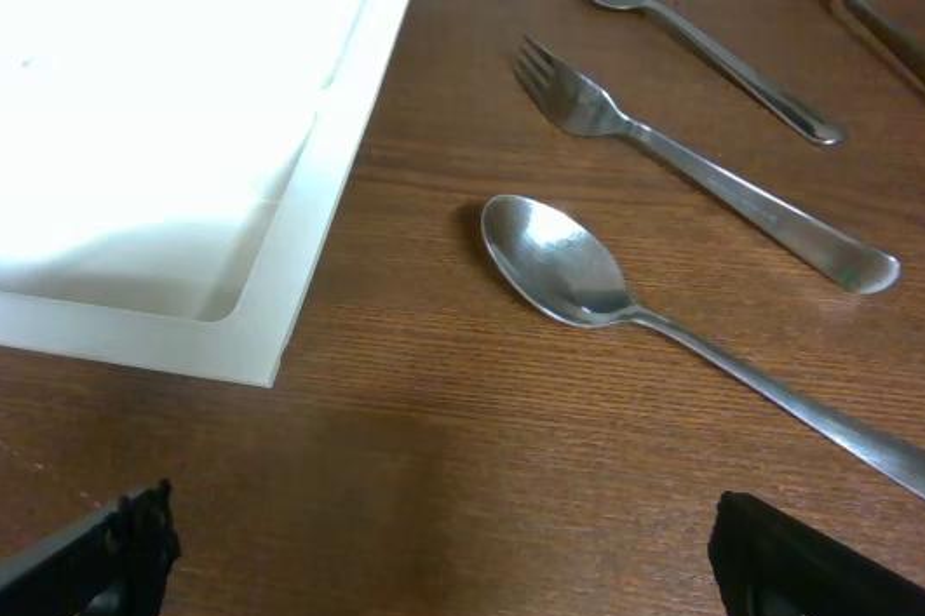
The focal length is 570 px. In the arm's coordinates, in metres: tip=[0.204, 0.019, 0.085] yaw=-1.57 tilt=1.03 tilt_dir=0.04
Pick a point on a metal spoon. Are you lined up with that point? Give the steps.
Metal spoon: at (784, 105)
Spot straight below the gripper: (459, 595)
Error right in the image ≈ 0.162 m
Error up in the image ≈ 0.213 m
Image right, in the arm's axes = (cos(yaw), sin(yaw)) = (cos(-1.57), sin(-1.57)) = (0.001, -1.000)
Image up, in the arm's axes = (-sin(yaw), cos(yaw)) = (1.000, 0.001)
Move = error right * image right + error up * image up = 0.162 * (0.001, -1.000) + 0.213 * (1.000, 0.001) = (0.213, -0.162) m
New position = tip + move = (0.204, 0.019) + (0.213, -0.162) = (0.417, -0.143) m
Distance to move = sqrt(0.213^2 + (-0.162)^2) = 0.268 m
Lined up (within 0.02 m)? 0.268 >= 0.02, so no
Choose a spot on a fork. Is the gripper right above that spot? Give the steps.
Fork: at (579, 107)
Spot straight below the gripper: (459, 595)
Error right in the image ≈ 0.061 m
Error up in the image ≈ 0.206 m
Image right, in the arm's axes = (cos(yaw), sin(yaw)) = (cos(-1.57), sin(-1.57)) = (0.001, -1.000)
Image up, in the arm's axes = (-sin(yaw), cos(yaw)) = (1.000, 0.001)
Move = error right * image right + error up * image up = 0.061 * (0.001, -1.000) + 0.206 * (1.000, 0.001) = (0.206, -0.061) m
New position = tip + move = (0.204, 0.019) + (0.206, -0.061) = (0.410, -0.042) m
Distance to move = sqrt(0.206^2 + (-0.061)^2) = 0.215 m
Lined up (within 0.02 m)? 0.215 >= 0.02, so no
